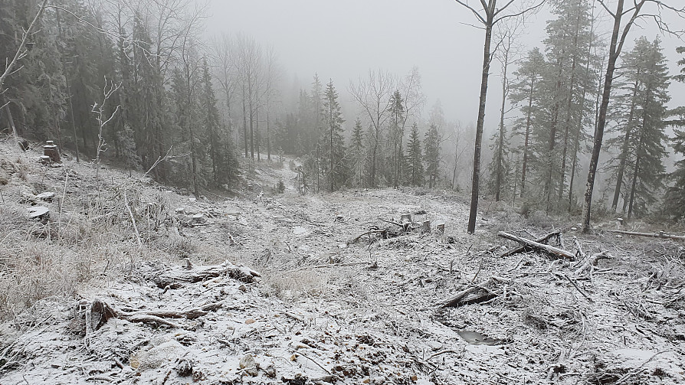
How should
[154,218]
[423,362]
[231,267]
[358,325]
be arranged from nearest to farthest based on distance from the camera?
[423,362] → [358,325] → [231,267] → [154,218]

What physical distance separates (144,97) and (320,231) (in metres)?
23.2

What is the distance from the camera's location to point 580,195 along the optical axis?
5583 centimetres

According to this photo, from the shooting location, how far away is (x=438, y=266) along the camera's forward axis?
6238 millimetres

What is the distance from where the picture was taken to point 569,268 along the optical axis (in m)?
5.28

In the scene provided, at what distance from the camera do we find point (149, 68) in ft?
85.1

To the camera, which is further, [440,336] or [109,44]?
[109,44]

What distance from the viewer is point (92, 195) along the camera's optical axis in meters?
7.37

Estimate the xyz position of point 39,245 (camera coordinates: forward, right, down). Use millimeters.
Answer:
(3890, -3612, 629)

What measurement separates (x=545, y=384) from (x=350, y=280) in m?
3.29

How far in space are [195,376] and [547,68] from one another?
23.1 m

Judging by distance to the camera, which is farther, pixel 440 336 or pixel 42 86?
pixel 42 86

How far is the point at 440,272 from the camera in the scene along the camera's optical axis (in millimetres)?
5967

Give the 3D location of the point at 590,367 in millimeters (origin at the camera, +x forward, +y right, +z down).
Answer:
(2995, 2394, 1690)

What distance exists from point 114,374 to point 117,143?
35.2 metres

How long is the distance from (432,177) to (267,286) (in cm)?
4387

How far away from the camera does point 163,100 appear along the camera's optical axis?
2774cm

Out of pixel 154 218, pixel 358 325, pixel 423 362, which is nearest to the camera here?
pixel 423 362

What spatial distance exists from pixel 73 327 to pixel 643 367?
4832mm

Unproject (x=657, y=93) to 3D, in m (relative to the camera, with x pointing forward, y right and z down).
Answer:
(20.12, 20.89, -6.55)

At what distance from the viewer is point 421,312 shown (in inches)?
176

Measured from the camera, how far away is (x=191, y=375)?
2.10 m

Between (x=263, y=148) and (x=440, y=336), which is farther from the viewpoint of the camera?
(x=263, y=148)
